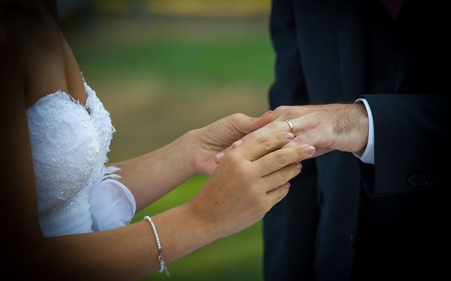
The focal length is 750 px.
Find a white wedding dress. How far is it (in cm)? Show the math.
Pixel: (76, 166)
Opposite edges: (58, 92), (91, 231)
Span in pixels = √((91 − 58)² + (231 − 92)²) = 143 px
Real span ≈ 18.0 cm
Distance from the camera = focal length × real span / span in pixels = 750 × 18.0 / 143 = 94.4 cm
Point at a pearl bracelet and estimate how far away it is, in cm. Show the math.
Pixel: (159, 247)
Opposite edges: (148, 216), (168, 276)
Span in pixels = √((168 − 148)² + (276 − 216)²) = 63 px
Real span ≈ 7.7 cm
Distance from the camera = focal length × real span / span in pixels = 750 × 7.7 / 63 = 91.7 cm
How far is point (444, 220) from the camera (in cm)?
106.3
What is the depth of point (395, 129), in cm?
98.8
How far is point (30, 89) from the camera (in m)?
0.884
